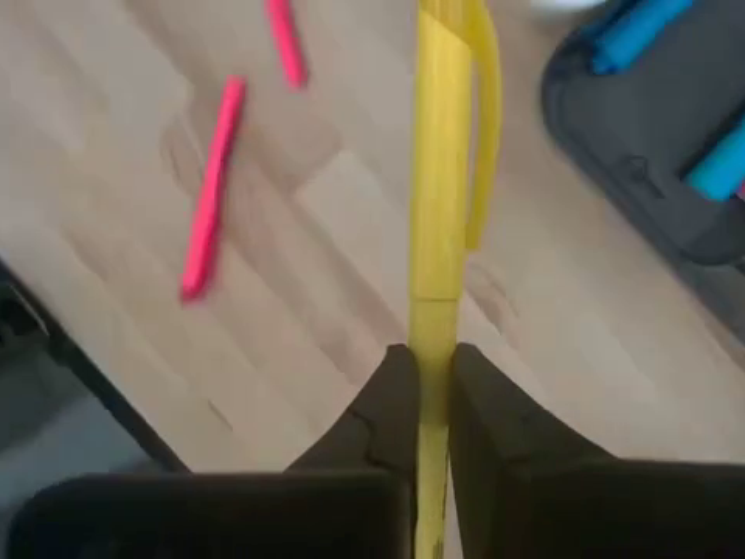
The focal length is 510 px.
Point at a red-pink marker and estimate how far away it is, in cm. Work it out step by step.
Location: (204, 239)
Endpoints: (193, 298), (234, 77)
Span in the image = sqrt((234 - 193)^2 + (298 - 77)^2) = 225 px
Real span: about 13.0 cm
Depth = focal length * real span / span in the image = 510 * 13.0 / 225 = 29.5 cm
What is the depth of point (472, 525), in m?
0.07
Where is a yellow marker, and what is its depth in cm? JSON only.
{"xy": [435, 305], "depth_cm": 9.8}
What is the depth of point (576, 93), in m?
0.23
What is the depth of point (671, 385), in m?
0.26
